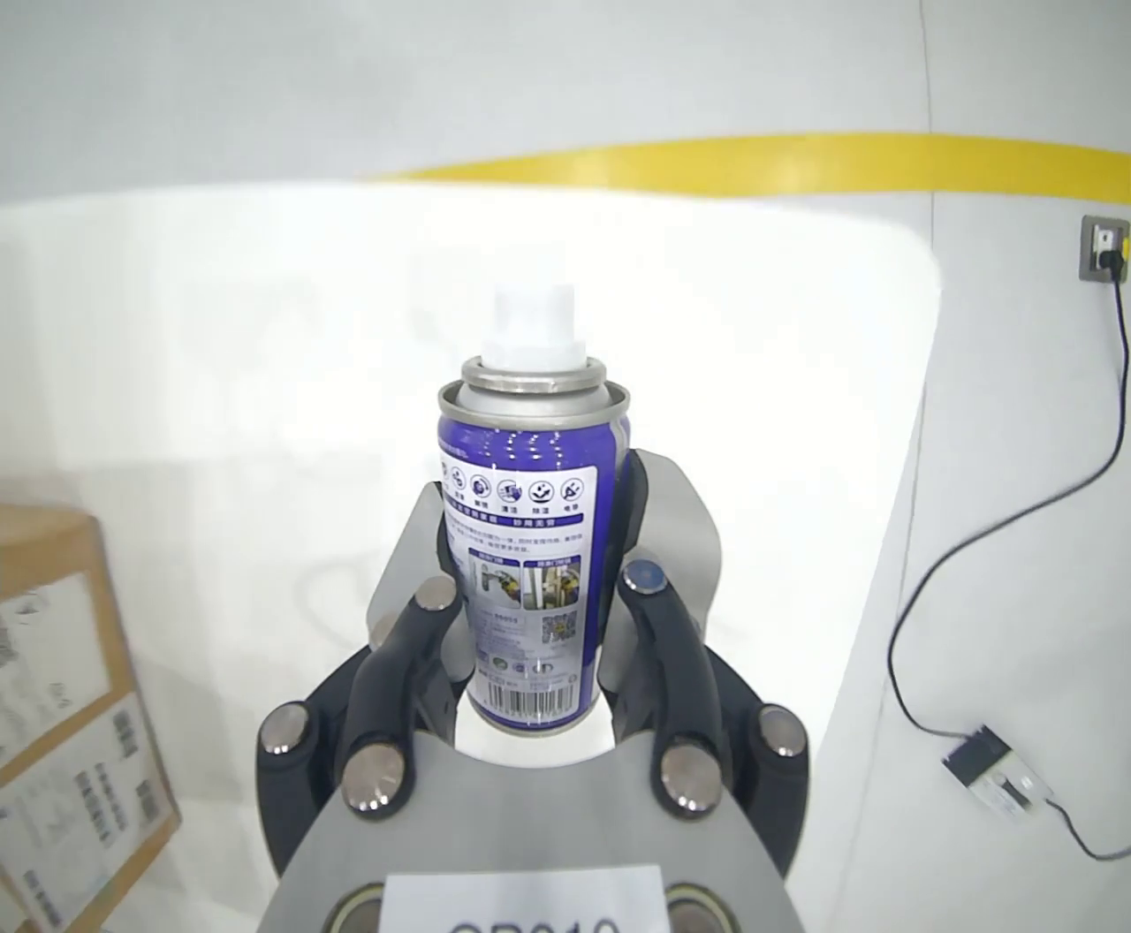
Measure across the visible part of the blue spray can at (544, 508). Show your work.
True size ≈ 3.7 cm
Edge pixels: (445, 508), (613, 508)
Apparent size = 613 − 445 = 168 px
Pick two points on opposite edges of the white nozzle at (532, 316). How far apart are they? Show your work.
True size ≈ 1.7 cm
Edge pixels: (532, 287), (534, 371)
Apparent size = √((534 − 532)² + (371 − 287)²) = 84 px
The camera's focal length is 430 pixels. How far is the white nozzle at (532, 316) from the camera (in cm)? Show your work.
Depth = focal length × true size / apparent size = 430 × 1.7 / 84 = 8.7 cm
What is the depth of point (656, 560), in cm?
8.8
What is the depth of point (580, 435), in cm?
8.6
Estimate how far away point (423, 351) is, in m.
0.18
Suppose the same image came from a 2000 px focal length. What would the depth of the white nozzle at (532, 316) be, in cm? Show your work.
Depth = focal length × true size / apparent size = 2000 × 1.7 / 84 = 40.5 cm
